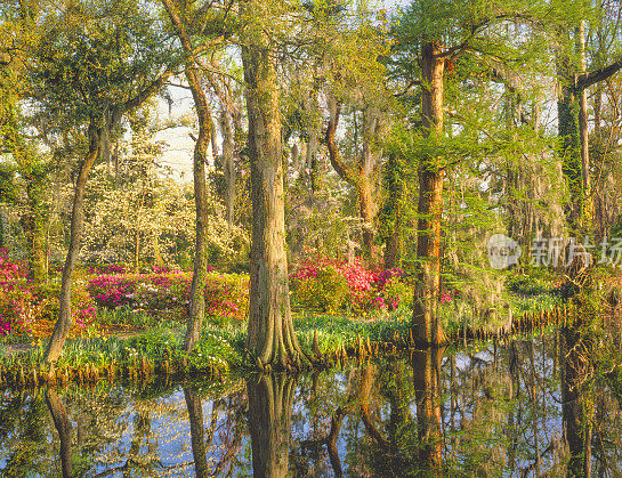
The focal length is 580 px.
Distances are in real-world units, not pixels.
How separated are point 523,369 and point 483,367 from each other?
0.57 meters

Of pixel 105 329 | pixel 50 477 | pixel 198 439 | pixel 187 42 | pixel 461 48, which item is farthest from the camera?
pixel 105 329

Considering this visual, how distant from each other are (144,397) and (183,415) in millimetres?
1119

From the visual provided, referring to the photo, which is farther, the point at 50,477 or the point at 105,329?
the point at 105,329

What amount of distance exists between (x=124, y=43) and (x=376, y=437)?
6.10 metres

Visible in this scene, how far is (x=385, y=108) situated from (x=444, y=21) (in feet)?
5.46

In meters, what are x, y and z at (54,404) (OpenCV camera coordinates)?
(-3.17, 2.04, 7.00)

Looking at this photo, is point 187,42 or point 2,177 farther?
point 2,177

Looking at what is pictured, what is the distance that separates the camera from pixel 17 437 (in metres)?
5.63

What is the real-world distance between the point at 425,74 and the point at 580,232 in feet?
20.2

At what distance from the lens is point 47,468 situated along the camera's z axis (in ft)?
15.8

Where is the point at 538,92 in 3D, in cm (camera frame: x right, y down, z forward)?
(385, -248, 1014)

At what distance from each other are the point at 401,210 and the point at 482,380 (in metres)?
3.55

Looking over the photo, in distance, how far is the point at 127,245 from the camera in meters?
21.0

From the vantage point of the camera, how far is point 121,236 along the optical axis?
2082cm

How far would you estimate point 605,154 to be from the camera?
20.1 meters

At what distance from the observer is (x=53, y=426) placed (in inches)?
238

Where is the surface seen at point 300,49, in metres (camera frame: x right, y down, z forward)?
(-0.15, -2.58, 8.00)

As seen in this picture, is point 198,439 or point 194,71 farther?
point 194,71

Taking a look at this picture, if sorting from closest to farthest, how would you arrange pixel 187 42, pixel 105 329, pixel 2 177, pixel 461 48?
pixel 187 42, pixel 461 48, pixel 105 329, pixel 2 177

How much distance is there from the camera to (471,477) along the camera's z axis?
4.53 metres

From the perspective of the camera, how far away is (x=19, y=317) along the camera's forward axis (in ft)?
34.9

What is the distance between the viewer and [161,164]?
853 inches
